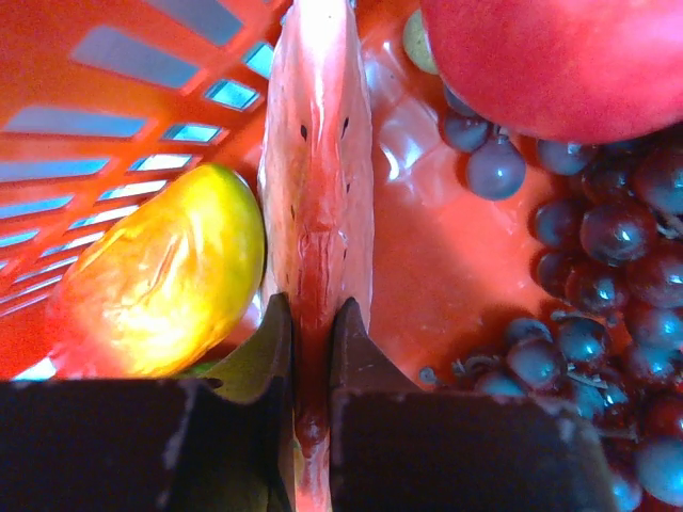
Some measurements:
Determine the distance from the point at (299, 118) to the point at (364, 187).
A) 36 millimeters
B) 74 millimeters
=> A
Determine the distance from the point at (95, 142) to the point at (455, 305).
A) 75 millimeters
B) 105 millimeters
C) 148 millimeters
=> C
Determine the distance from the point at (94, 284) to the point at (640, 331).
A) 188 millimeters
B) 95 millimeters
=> A
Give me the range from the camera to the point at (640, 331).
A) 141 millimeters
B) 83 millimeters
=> A
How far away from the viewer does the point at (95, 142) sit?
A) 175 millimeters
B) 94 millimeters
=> B
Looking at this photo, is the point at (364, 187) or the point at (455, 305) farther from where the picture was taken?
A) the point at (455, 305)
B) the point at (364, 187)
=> A
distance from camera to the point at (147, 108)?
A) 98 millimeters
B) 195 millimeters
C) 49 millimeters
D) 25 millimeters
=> A
